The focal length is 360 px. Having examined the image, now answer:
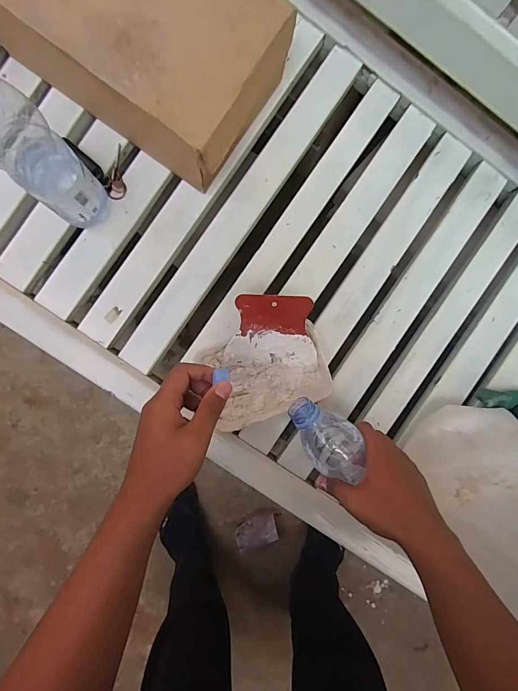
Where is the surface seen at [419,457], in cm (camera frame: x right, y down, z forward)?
(22.2, 15.6, 47.7)

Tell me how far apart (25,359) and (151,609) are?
704mm

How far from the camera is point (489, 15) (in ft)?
1.309

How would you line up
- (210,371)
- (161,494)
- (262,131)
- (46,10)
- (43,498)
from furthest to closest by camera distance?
(43,498) > (262,131) > (46,10) > (210,371) > (161,494)

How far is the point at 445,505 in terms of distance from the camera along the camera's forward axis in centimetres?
44.7

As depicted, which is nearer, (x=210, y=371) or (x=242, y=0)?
(x=210, y=371)

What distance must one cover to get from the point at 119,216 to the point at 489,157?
1.762 ft

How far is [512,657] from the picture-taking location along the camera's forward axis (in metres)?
0.255

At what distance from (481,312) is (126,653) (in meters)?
1.212

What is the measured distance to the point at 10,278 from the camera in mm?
499

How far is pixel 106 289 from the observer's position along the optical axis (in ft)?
1.651

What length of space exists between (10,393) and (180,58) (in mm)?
811

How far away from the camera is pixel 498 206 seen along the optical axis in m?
0.537

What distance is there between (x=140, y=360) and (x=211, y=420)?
226 mm

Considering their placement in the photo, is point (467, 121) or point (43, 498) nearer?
point (467, 121)

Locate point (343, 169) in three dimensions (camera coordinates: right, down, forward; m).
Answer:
(0.122, -0.251, 0.524)

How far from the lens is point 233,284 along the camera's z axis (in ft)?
1.662

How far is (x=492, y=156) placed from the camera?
52.6cm

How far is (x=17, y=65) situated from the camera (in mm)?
512

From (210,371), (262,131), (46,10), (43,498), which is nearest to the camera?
(210,371)

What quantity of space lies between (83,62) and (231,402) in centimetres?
41.3

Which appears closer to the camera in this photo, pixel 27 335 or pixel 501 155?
pixel 27 335

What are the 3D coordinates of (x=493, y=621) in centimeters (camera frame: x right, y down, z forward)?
(18.9, 22.3, 26.9)
